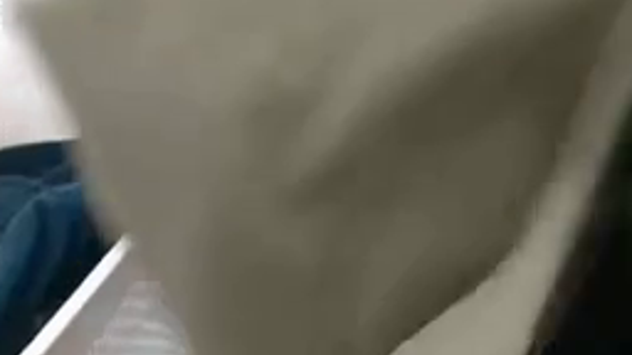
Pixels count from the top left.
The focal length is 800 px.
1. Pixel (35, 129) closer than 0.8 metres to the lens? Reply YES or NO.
YES
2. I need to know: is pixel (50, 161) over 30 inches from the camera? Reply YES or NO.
NO
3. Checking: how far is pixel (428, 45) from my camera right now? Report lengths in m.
0.081 metres.
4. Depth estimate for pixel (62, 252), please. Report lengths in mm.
314 millimetres, roughly.
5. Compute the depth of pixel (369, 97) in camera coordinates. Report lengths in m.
It's about 0.083 metres away.
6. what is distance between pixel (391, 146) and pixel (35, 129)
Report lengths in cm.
About 35.2 centimetres.
